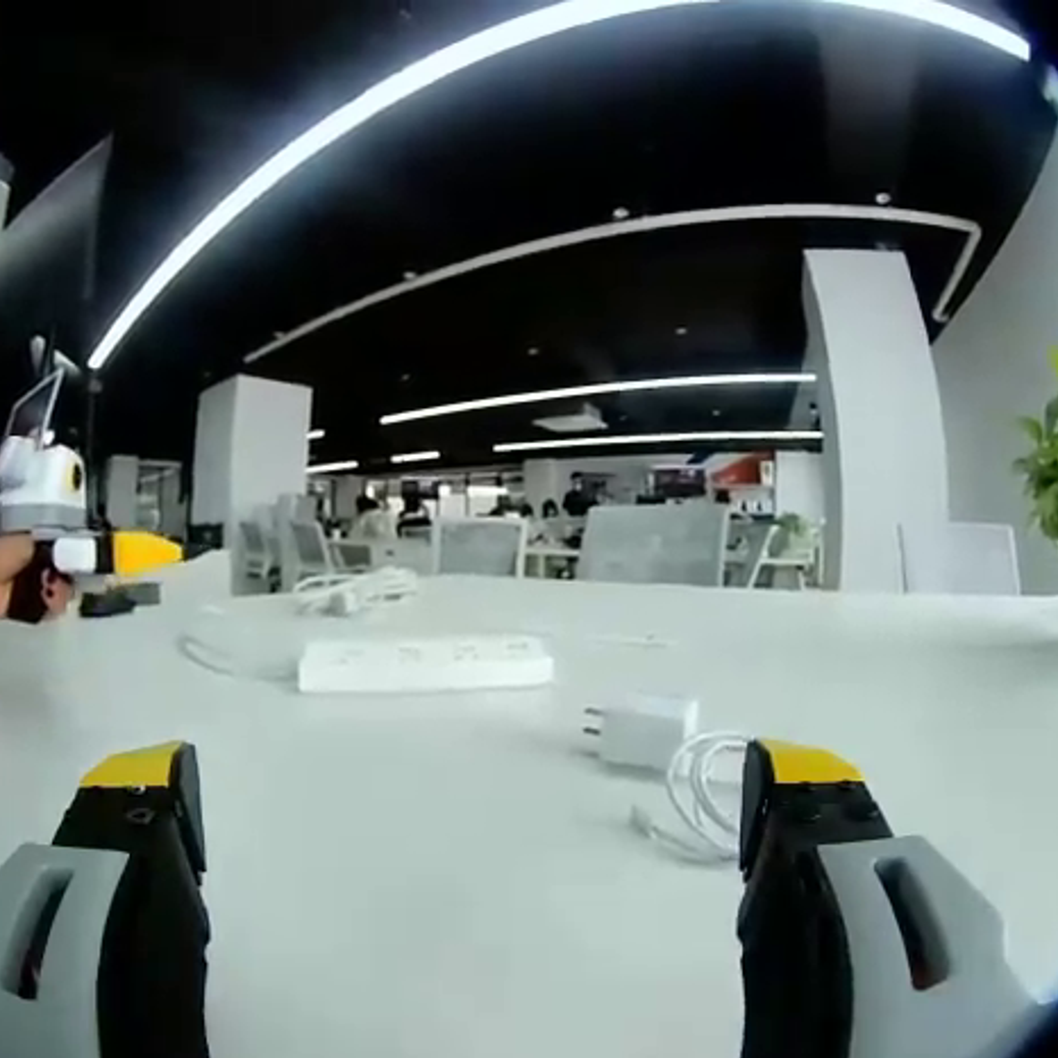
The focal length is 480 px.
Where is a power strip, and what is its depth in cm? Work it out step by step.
Pixel: (427, 661)
Opposite edges: (298, 668), (552, 661)
Size in pixels = √((552 - 298)² + (668 - 661)²) = 254 px
Physical size ≈ 21.0 cm
Distance = focal length · physical size / size in pixels = 480 · 21.0 / 254 = 39.7 cm
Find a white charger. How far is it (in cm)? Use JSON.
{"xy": [636, 729], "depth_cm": 23.1}
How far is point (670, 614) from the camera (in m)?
0.711
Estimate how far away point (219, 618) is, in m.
0.618
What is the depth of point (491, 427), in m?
5.061
